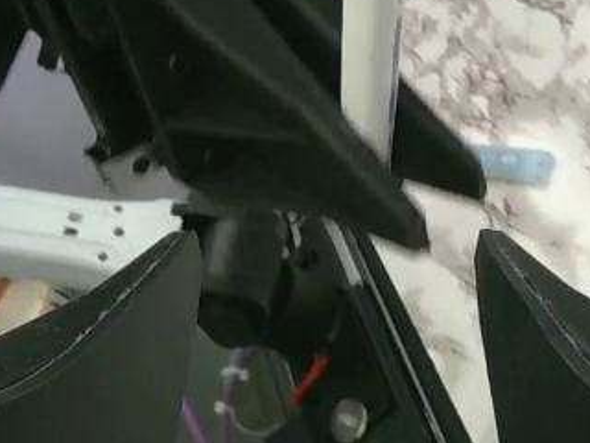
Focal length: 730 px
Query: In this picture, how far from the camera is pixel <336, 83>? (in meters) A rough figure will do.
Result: 0.18 meters
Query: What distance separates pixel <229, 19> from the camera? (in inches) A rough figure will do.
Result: 7 inches
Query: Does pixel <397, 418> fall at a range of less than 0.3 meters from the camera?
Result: no
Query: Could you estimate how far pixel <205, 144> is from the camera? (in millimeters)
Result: 202 millimeters
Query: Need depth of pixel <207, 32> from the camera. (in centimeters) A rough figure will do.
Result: 17 centimeters
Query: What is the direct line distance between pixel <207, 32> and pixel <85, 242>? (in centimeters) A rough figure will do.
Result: 33 centimeters
